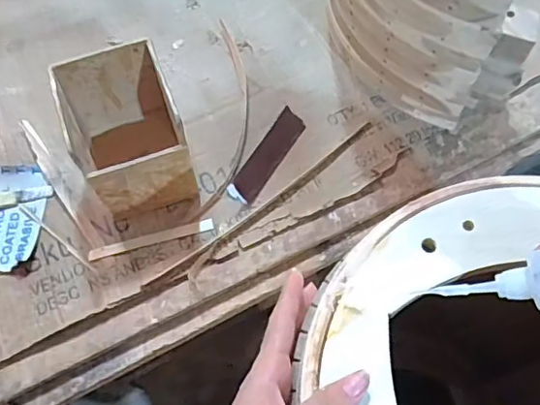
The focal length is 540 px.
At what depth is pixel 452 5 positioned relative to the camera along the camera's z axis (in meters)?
0.516

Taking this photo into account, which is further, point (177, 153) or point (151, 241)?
point (151, 241)

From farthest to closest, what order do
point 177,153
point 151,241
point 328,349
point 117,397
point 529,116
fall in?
point 117,397 → point 529,116 → point 151,241 → point 177,153 → point 328,349

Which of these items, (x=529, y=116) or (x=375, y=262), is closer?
(x=375, y=262)

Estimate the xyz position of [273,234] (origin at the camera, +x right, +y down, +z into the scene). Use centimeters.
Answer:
(0.4, 3.7, 62.4)

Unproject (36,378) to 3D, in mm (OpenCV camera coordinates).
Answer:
(-239, 180, 557)

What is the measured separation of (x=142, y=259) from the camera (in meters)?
0.604

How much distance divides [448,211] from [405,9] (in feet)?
0.905

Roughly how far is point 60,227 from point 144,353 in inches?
6.82

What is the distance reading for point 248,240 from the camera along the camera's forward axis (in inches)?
24.36

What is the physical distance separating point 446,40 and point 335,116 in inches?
6.83

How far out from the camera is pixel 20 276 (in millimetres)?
596

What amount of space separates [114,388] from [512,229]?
103.5 centimetres

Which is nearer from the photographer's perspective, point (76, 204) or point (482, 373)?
point (76, 204)

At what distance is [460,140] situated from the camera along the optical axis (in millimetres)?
681

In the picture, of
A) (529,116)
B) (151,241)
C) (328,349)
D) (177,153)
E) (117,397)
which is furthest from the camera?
(117,397)

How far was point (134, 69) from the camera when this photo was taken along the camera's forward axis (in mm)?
573

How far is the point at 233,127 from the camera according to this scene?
0.681m

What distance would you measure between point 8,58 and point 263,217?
41.1 cm

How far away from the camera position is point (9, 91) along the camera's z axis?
702mm

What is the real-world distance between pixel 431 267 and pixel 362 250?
46 millimetres

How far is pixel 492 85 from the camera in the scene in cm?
63.6

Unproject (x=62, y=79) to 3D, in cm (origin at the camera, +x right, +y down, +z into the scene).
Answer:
(-21.0, -12.4, 55.1)
